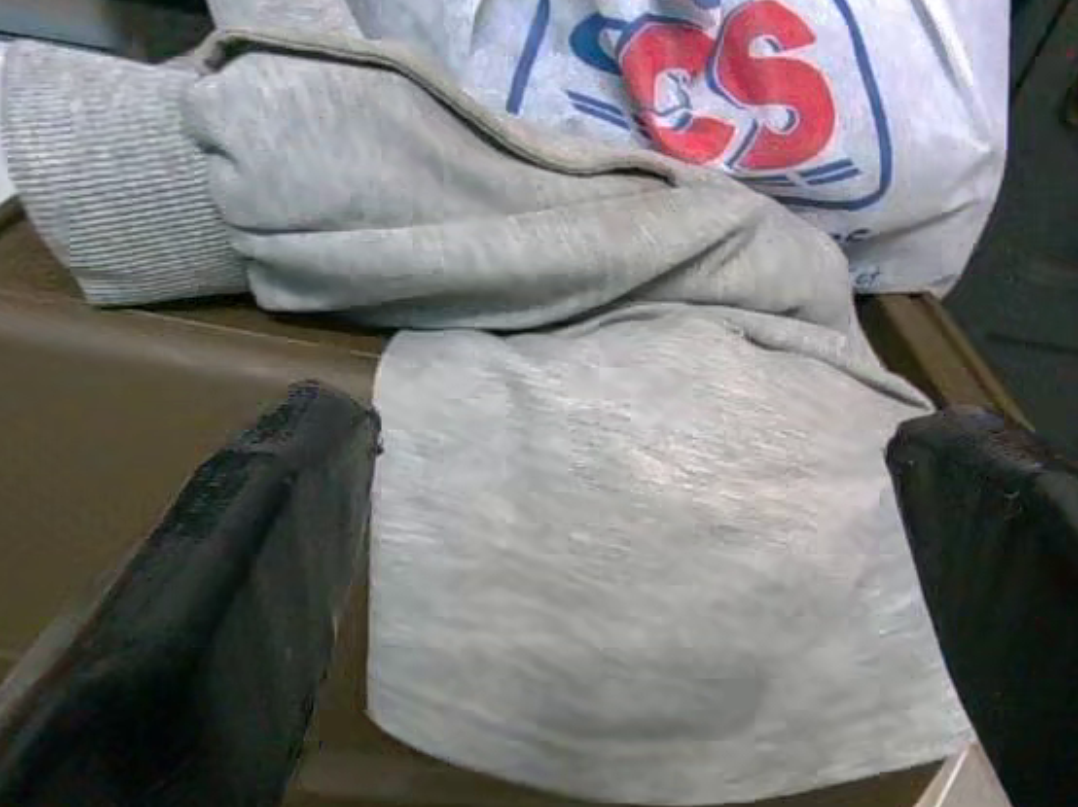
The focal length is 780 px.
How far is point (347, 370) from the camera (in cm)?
23.4
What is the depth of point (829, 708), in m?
0.23
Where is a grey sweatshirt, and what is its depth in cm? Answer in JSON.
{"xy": [588, 518], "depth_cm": 22.2}
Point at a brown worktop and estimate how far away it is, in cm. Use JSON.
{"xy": [123, 421], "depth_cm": 22.8}
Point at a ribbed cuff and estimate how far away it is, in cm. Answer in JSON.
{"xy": [111, 174], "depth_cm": 20.3}
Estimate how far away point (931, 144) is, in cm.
31.4
